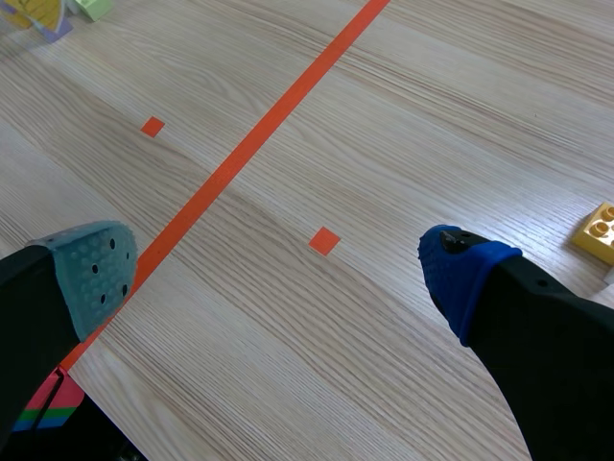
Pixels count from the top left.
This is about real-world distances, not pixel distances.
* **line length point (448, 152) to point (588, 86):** 15 centimetres
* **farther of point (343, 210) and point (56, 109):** point (56, 109)
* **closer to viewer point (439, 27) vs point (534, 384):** point (534, 384)
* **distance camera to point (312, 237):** 32 centimetres
